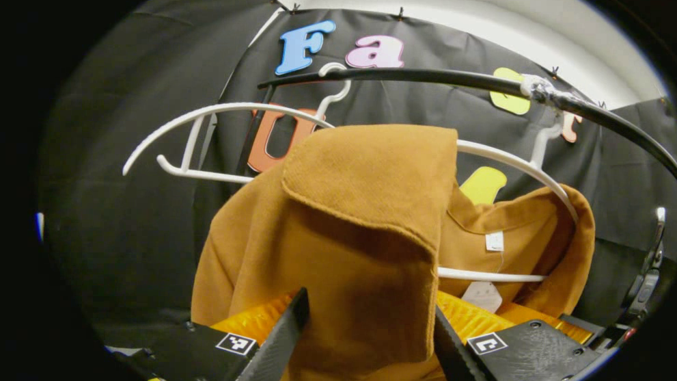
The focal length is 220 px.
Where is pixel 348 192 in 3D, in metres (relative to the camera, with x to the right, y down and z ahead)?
(0.004, 0.001, 0.078)

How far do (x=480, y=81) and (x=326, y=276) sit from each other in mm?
189

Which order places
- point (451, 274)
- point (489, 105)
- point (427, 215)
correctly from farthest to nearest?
point (489, 105), point (451, 274), point (427, 215)

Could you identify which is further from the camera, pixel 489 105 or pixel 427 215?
pixel 489 105

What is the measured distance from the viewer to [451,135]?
9.0cm

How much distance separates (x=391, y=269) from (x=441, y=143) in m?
0.067

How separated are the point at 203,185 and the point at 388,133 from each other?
2.806 ft

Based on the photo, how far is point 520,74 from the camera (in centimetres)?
46.7

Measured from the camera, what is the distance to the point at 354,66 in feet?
2.094

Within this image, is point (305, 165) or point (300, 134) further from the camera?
point (300, 134)

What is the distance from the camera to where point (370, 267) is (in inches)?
3.63

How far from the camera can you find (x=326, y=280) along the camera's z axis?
10.1 cm

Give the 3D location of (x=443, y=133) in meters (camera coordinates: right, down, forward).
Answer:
(0.049, -0.032, 0.091)

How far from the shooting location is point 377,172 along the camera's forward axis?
0.079 m

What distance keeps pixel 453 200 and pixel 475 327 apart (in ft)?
0.297

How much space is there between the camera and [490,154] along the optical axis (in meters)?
0.103

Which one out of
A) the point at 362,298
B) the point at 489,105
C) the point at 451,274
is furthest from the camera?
the point at 489,105

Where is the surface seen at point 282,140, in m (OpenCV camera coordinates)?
(-0.185, -0.183, 0.674)

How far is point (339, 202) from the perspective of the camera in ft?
0.252

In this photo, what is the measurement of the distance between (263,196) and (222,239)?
43mm

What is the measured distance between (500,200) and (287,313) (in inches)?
26.53

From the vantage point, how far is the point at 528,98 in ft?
0.311
